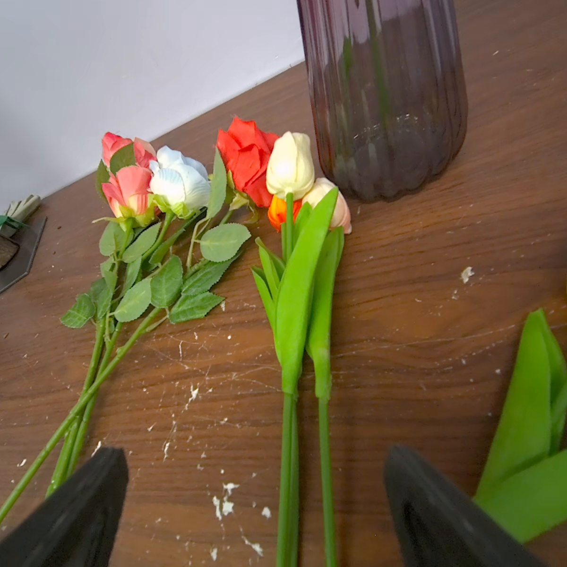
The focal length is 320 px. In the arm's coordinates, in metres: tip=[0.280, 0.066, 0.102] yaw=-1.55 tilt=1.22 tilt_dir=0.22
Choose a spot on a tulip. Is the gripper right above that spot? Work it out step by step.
Tulip: at (291, 170)
Spot straight below the gripper: (332, 509)
Error right in the picture: about 0.019 m (as if seen from straight overhead; perspective puts the point's pixel left of the landing spot)
Error up in the picture: about 0.178 m
Picture right, in the arm's axes = (cos(yaw), sin(yaw)) = (cos(-1.55), sin(-1.55)) = (0.021, -1.000)
Picture up, in the arm's axes = (-sin(yaw), cos(yaw)) = (1.000, 0.021)
Move = error right * picture right + error up * picture up = 0.019 * (0.021, -1.000) + 0.178 * (1.000, 0.021) = (0.178, -0.015) m
New position = tip + move = (0.280, 0.066) + (0.178, -0.015) = (0.458, 0.051) m
Length of the move = sqrt(0.178^2 + (-0.015)^2) = 0.179 m
Lined up (within 0.02 m)? 0.179 >= 0.02, so no
